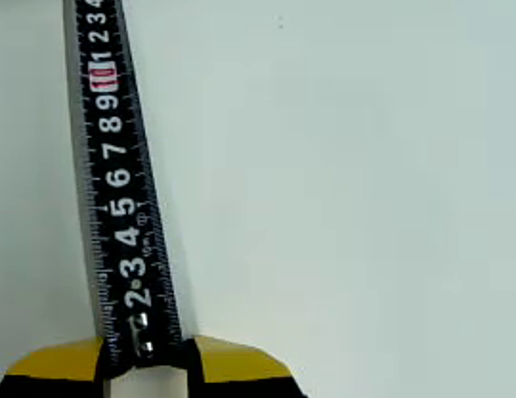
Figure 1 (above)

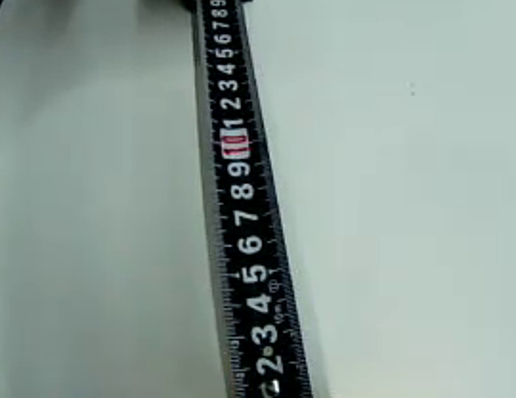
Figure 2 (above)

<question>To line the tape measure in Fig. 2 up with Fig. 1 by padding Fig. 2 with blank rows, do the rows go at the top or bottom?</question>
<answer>Bottom</answer>
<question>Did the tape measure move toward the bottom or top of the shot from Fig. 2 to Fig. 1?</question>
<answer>Top</answer>
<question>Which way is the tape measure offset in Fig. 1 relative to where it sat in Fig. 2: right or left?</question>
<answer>Left</answer>
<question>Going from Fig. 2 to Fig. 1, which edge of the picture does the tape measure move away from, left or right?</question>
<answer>Right</answer>
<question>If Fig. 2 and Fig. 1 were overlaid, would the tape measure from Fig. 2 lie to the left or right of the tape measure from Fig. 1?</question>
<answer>Right</answer>
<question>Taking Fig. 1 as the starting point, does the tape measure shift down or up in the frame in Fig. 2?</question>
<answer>Down</answer>
